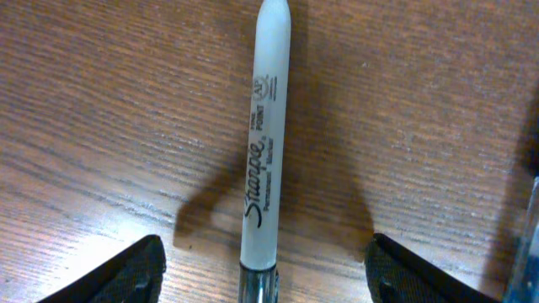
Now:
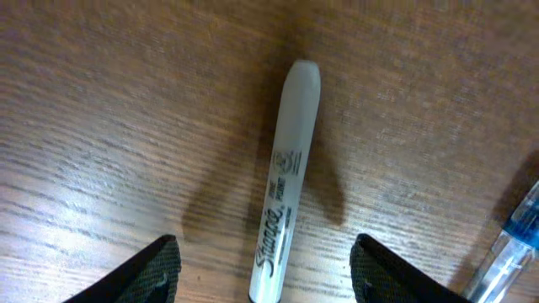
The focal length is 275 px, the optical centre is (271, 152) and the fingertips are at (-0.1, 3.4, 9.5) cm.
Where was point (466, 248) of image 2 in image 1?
[496, 207]
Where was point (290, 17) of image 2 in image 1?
out of view
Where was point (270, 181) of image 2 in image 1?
[251, 114]
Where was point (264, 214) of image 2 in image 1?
[248, 152]
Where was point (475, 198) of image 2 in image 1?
[487, 138]
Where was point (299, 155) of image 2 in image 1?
[274, 80]
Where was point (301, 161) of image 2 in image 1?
[278, 85]
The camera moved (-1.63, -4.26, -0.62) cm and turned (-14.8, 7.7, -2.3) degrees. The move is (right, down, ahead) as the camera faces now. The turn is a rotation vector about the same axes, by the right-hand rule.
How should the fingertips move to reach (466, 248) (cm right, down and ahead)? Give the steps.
Match in image 1: (496, 207)
Lens distortion: small
Corrected for the turn = (496, 207) rotated by (14.8, -7.7, 2.3) degrees = (436, 141)
Shift in y = 141 - 248 = -107 px
Pixels from centre = 141 - 152 = -11 px
Depth = (focal length · move down - pixels from centre · move ahead) / shift = (275 · (-4.26) - (-11) · (-0.62)) / (-107) = (-1171.5 - 6.82) / (-107) = -1178.32 / (-107) = 11.0 cm
Right of the camera ≈ 8.0 cm
Down from the camera ≈ 3.9 cm
Offset = (right, down, depth) - fingertips = (8.0, 3.9, 11.0) - (-0.1, 3.4, 9.5) = (8.1, 0.5, 1.5) cm
Between the fingers? no
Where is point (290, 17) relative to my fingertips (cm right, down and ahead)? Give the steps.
Match in image 1: out of view, so can't triangulate
Depth by eye ≈ 7.5 cm
Right of the camera = (x - centre x) · depth / focal length = (290 - 271) · 7.5 / 275 = 0.5 cm
Down from the camera = (y - centre y) · depth / focal length = (17 - 152) · 7.5 / 275 = -3.7 cm
Offset = (right, down, depth) - fingertips = (0.5, -3.7, 7.5) - (-0.1, 3.4, 9.5) = (0.6, -7.1, -2.0) cm
Between the fingers? no
